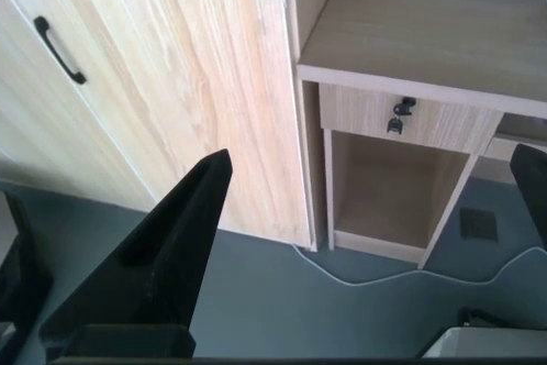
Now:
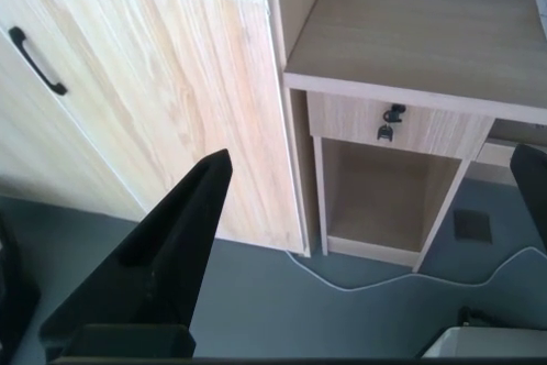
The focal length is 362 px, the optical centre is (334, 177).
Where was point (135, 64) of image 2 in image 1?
[153, 54]
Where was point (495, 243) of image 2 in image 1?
[501, 242]
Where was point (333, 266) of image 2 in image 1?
[339, 261]
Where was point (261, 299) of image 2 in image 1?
[268, 291]
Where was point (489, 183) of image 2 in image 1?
[495, 182]
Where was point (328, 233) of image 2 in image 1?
[335, 228]
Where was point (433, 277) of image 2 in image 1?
[438, 274]
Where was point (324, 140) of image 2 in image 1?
[334, 132]
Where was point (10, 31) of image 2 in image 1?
[35, 20]
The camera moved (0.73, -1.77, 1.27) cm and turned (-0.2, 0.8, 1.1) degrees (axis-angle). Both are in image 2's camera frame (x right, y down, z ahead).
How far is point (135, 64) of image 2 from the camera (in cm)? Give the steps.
In image 1: (153, 54)
Lens distortion: small
With the camera's turn undone = (153, 54) rotated by (0.2, -0.8, -1.1) degrees = (144, 55)
Disparity in x = 144 - 135 = 9 px, too small to triangulate
Depth by eye ≈ 57.5 cm
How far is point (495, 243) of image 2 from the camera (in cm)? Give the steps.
In image 1: (501, 242)
Lens distortion: small
With the camera's turn undone = (501, 242) rotated by (0.2, -0.8, -1.1) degrees = (496, 237)
Disparity in y = 237 - 243 = -6 px, too small to triangulate
Depth by eye ≈ 114.5 cm
